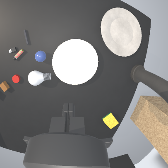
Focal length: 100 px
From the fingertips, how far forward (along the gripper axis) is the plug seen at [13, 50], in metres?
0.218 metres
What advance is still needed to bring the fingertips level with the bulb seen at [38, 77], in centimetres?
17.5 centimetres
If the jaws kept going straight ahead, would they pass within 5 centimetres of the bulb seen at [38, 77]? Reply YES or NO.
NO
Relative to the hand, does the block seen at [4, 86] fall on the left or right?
left
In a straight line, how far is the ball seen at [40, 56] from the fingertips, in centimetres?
22.4 centimetres
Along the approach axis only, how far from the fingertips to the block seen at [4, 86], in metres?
0.173 metres
